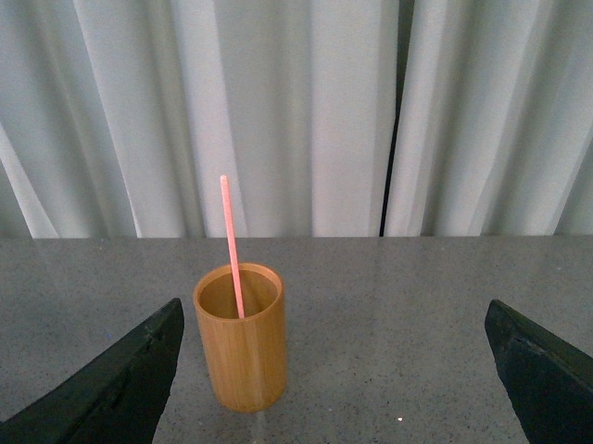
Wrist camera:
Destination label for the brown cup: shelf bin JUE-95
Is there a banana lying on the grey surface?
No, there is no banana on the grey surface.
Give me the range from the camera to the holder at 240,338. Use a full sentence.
The estimated depth of the holder at 240,338 from the camera is 30.9cm.
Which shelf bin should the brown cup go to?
Shelf bin JUE-95
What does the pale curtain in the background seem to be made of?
It seems to be made of fabric.
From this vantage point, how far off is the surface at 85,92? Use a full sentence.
Looking through the camera, the surface at 85,92 is about 57.3cm away.
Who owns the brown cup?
Can't tell from the photo.
